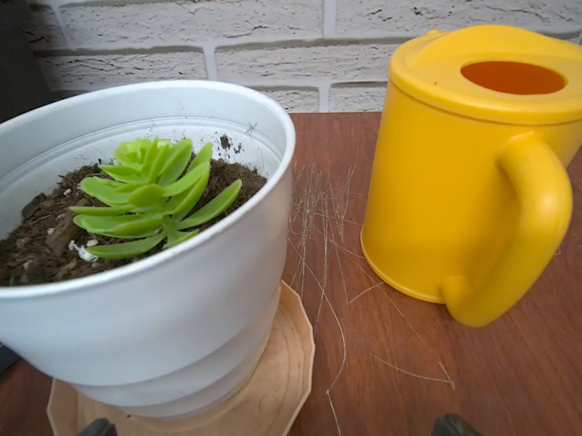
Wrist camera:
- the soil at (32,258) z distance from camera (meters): 0.117
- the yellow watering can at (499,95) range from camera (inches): 5.2
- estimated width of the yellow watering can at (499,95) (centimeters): 9.0
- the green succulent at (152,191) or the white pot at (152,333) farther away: green succulent
